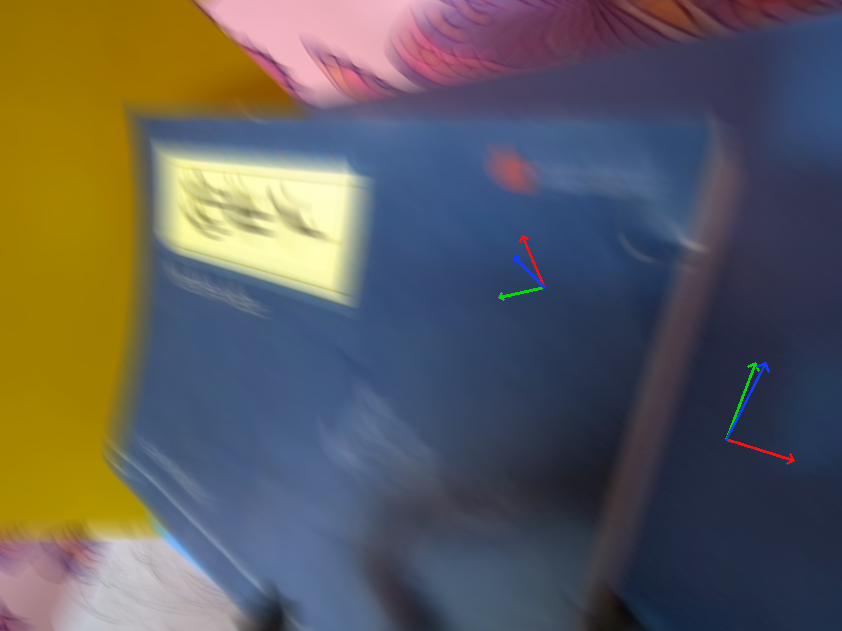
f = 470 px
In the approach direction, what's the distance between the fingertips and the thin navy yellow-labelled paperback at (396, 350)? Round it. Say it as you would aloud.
Four centimetres.

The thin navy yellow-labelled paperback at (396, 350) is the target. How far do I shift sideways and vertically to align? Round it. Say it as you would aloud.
Left by one centimetre / up by four centimetres.

